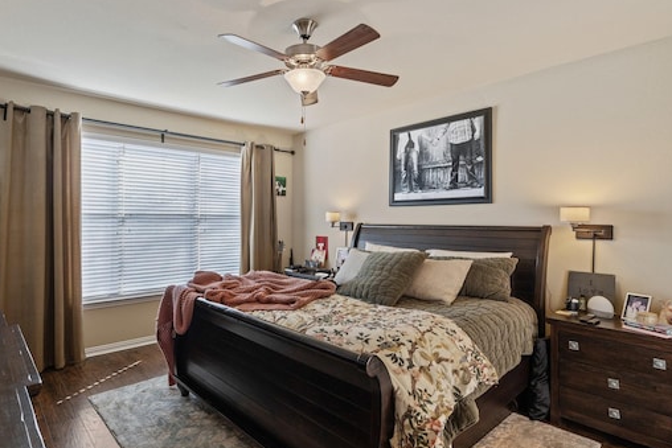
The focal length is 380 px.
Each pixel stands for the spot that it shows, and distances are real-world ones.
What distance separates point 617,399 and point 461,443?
43.0 inches

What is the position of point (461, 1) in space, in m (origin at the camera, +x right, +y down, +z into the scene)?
(0.68, -1.23, 2.17)

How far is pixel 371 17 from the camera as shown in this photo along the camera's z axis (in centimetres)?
229

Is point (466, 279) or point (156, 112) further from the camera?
point (156, 112)

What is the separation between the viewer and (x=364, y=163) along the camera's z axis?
4482 mm

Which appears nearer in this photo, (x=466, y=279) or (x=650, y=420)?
(x=650, y=420)

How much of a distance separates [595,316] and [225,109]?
376cm

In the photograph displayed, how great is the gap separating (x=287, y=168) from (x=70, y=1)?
11.3 feet

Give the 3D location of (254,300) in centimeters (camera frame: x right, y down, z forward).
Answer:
(-54, 50, 242)

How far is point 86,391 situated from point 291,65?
9.55 feet

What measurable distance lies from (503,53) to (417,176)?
137 cm

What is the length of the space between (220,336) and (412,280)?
56.2 inches

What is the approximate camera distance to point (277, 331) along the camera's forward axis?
1931 mm

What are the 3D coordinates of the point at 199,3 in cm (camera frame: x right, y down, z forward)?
(-78, -124, 209)

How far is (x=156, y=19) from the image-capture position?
2234 mm

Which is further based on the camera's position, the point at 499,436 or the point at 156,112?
the point at 156,112

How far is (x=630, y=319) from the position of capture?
256 centimetres

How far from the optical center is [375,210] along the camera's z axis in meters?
4.36

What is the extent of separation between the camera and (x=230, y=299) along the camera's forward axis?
7.88 ft

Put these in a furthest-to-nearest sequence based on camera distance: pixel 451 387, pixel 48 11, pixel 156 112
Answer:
pixel 156 112 > pixel 48 11 > pixel 451 387

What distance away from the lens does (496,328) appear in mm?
2411

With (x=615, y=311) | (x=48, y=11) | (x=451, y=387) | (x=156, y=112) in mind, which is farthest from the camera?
(x=156, y=112)

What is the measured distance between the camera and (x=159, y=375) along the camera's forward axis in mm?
3173
